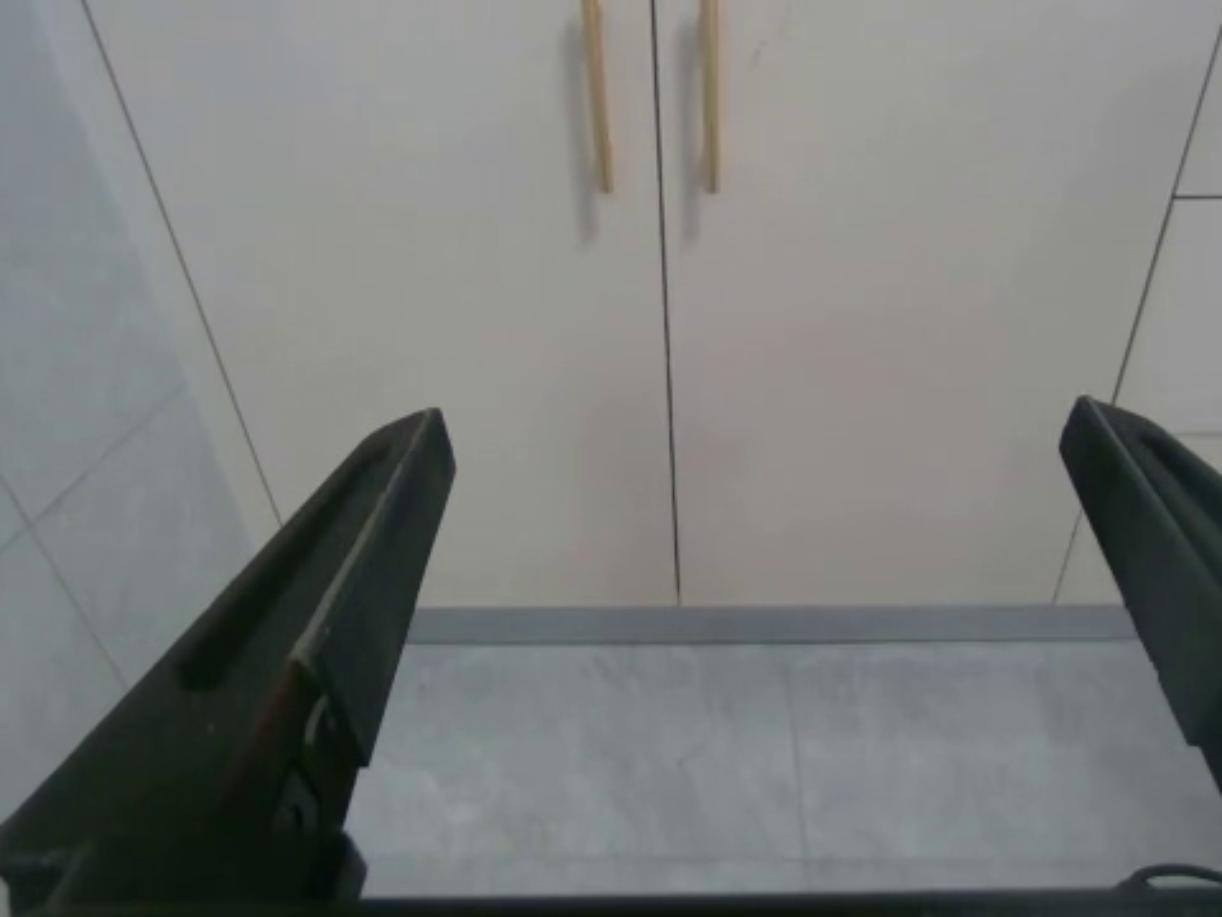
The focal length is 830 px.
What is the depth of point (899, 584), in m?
0.879
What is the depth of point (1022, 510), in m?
0.824
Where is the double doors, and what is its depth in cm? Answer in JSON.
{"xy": [650, 281], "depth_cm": 68.1}
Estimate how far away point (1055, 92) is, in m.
0.601
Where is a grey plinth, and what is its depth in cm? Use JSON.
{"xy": [729, 625], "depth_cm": 96.6}
